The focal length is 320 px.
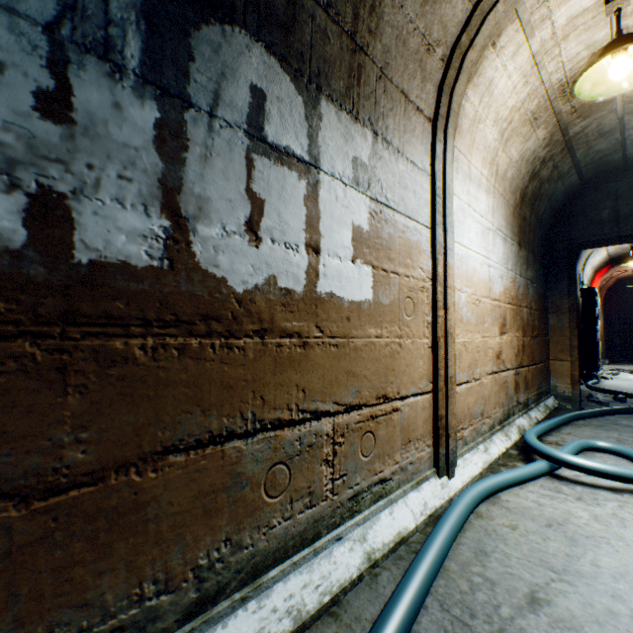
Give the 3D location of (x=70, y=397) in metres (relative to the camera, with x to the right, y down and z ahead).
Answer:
(-0.54, 0.18, 0.69)

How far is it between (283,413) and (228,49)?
3.90 feet

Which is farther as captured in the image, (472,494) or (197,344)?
(472,494)

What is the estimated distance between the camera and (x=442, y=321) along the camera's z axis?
6.35 feet

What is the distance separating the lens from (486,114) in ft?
7.88

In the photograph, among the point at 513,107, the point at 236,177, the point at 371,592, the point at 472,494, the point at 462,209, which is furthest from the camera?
the point at 513,107

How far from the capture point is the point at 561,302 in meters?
4.33

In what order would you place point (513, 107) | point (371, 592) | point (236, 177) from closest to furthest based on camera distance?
point (236, 177), point (371, 592), point (513, 107)

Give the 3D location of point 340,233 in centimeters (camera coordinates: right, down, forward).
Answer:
(10, -35, 134)

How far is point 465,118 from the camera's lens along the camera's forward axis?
7.38 ft

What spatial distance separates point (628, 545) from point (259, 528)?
1.70 metres

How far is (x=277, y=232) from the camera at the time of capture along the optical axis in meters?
1.11

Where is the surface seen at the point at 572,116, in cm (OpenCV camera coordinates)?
(239, -187, 295)

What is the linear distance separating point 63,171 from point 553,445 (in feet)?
11.9

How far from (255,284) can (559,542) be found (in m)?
1.80

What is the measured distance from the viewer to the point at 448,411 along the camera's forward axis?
1.90 metres

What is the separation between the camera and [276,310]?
109 cm

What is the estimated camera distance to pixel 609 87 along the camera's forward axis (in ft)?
6.86

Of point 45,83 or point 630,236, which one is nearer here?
point 45,83

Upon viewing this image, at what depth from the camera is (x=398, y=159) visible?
170 cm

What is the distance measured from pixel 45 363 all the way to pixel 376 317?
1.20 meters

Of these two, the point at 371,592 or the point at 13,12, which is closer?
the point at 13,12

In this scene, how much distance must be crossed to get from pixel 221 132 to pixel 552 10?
2499 millimetres
